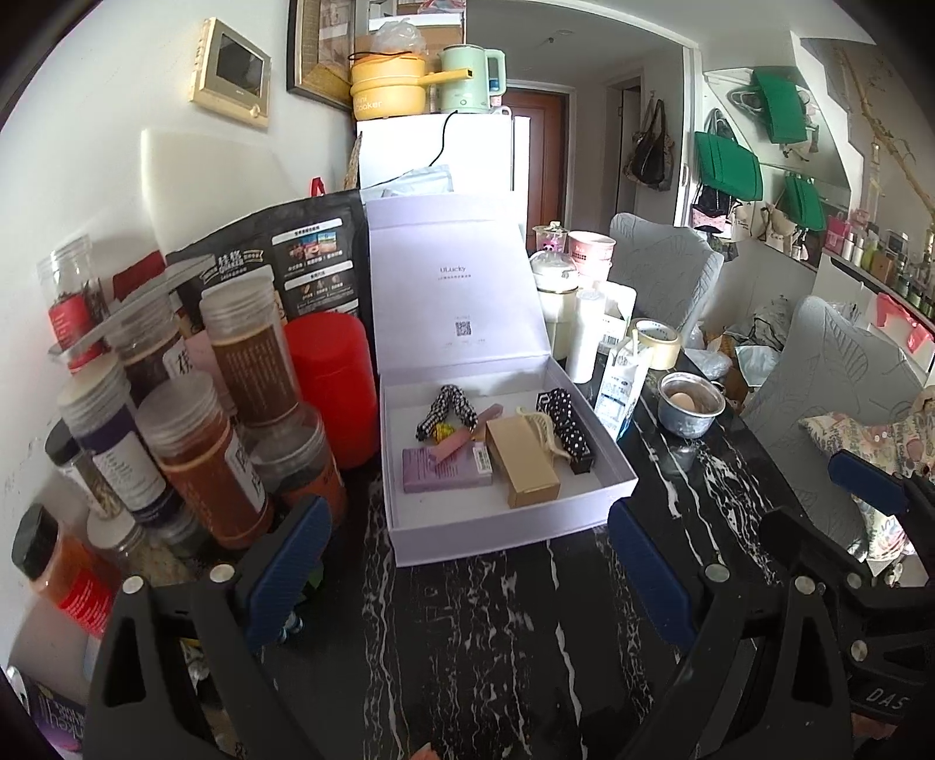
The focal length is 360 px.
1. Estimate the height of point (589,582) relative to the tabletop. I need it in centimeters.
about 0.0 cm
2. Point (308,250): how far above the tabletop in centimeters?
about 21.2 cm
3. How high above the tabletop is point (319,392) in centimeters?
about 11.2 cm
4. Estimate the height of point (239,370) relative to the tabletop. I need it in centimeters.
about 17.8 cm
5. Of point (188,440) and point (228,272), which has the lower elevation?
point (188,440)
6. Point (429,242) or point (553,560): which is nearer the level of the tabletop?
point (553,560)
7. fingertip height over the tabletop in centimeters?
about 18.8 cm
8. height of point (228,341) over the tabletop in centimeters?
about 20.1 cm
